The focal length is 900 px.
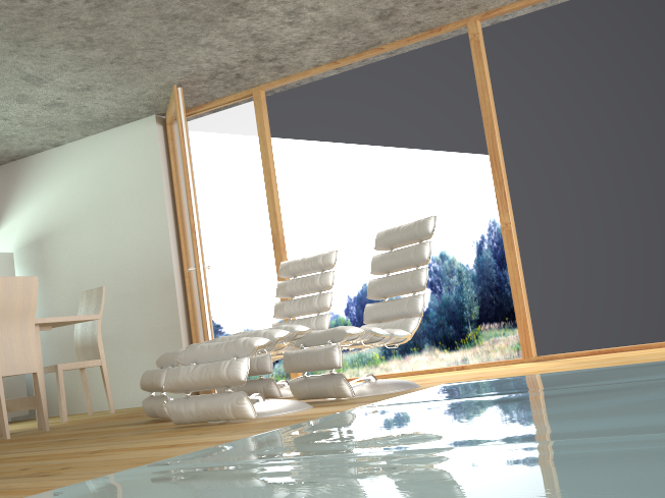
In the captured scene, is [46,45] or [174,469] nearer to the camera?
[174,469]

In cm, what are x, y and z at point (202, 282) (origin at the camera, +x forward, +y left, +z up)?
(676, 98, -25)

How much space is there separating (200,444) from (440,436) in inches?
45.0

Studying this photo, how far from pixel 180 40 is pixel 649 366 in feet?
11.8

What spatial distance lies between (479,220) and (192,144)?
60.5ft

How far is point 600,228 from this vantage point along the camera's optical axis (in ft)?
19.5

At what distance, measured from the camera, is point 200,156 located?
79.1 feet

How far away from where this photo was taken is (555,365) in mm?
5454

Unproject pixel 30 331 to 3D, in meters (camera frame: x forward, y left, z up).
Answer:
(5.91, 1.99, -0.54)

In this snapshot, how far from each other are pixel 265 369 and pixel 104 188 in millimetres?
3008

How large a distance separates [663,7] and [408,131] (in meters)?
1.90

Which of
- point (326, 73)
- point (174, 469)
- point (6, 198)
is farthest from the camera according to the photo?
point (6, 198)

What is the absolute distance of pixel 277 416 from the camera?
437 centimetres

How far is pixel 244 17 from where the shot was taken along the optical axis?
5.78 meters

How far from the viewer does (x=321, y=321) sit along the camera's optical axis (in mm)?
6289

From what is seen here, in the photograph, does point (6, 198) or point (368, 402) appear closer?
point (368, 402)

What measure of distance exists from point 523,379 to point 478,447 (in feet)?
7.77

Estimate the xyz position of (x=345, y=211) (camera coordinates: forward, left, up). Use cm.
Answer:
(691, -10, 29)

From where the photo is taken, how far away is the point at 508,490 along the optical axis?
5.46ft

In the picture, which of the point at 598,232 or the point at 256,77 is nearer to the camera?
the point at 598,232

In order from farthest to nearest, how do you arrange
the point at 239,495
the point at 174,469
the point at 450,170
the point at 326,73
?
the point at 326,73
the point at 450,170
the point at 174,469
the point at 239,495

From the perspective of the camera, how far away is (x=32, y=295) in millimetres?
5900

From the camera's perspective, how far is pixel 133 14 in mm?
5455
